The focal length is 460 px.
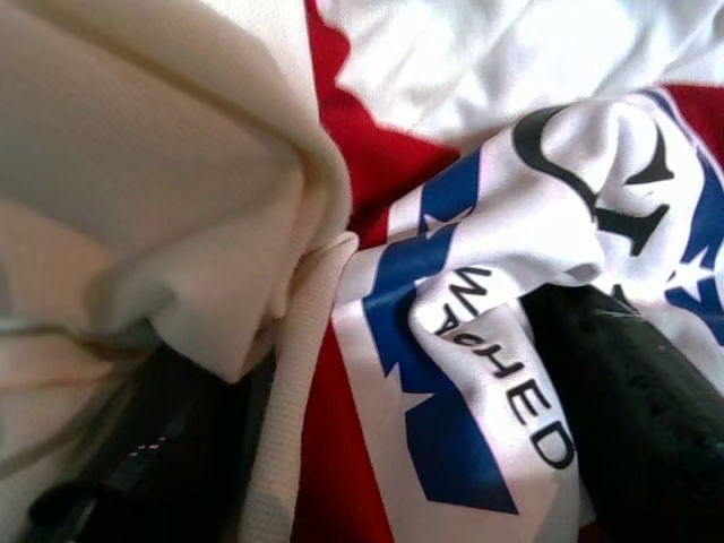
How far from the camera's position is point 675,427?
5.7 centimetres

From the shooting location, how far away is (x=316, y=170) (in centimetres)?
7.3

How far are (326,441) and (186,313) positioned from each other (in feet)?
0.09

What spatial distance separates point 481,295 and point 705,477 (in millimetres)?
39

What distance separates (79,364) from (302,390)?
0.04m

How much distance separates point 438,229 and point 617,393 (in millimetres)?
36

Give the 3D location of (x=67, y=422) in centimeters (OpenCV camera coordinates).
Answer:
(-4.2, 2.2, 6.5)

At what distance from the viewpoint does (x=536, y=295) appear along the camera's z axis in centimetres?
8.5

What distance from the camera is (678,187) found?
0.09 m

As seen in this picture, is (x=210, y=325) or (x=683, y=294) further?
(x=683, y=294)

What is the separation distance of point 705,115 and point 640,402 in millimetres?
82

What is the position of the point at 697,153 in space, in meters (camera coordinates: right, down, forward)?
(0.073, -0.024, 0.099)

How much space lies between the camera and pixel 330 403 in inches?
2.76

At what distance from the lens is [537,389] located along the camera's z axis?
0.09 m

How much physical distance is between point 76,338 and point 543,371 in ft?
0.24

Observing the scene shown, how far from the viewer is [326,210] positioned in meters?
0.07

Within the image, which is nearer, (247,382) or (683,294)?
(247,382)

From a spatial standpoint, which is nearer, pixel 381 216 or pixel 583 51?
pixel 381 216

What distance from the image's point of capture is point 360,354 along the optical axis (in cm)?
7.2

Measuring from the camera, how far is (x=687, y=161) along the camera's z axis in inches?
3.71

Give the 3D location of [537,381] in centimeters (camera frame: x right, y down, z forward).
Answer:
(3.2, 2.1, 8.2)
